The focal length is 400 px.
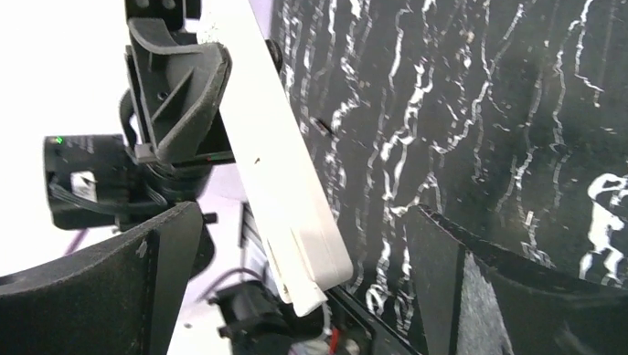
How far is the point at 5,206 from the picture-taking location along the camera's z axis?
599mm

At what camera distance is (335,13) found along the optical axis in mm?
513

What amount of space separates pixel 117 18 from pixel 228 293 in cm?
44.4

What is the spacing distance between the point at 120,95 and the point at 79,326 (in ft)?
2.072

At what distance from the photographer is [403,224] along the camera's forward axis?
0.412 metres

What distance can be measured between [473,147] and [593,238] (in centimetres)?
11.3

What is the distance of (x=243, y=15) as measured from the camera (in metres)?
0.184

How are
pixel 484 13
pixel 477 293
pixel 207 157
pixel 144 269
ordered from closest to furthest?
1. pixel 477 293
2. pixel 144 269
3. pixel 207 157
4. pixel 484 13

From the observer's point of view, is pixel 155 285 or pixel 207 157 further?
pixel 207 157

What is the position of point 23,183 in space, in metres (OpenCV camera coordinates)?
(-0.439, 0.009, 0.601)

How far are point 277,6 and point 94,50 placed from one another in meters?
0.296

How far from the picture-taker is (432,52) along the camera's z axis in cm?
37.3

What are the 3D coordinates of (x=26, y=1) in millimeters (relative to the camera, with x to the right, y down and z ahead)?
(-397, -244, 541)

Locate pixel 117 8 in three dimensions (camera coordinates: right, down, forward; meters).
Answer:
(-0.298, -0.256, 0.594)

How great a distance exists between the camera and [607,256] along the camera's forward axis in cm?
25.0

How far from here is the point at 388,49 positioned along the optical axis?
1.396 ft

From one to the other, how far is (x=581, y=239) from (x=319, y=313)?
0.330m

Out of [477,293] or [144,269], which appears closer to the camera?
[477,293]

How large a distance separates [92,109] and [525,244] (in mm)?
617

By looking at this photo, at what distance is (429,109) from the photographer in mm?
379

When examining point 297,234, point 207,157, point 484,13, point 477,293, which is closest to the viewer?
point 477,293

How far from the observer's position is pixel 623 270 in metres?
0.242

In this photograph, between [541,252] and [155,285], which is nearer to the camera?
[155,285]
